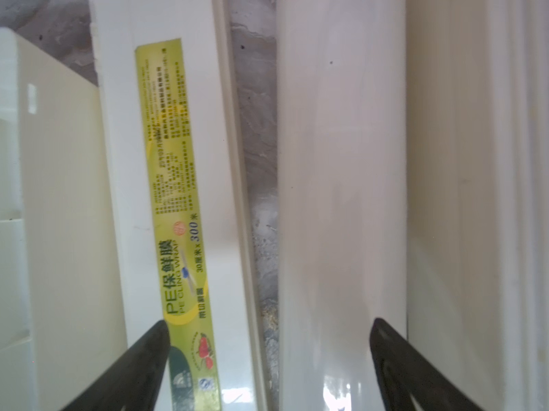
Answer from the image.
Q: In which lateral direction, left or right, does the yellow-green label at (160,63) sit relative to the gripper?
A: left
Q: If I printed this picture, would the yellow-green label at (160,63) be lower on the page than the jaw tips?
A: no
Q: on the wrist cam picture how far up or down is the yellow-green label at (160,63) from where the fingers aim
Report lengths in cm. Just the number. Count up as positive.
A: 9.6
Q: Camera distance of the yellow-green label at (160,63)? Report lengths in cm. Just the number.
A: 13.6
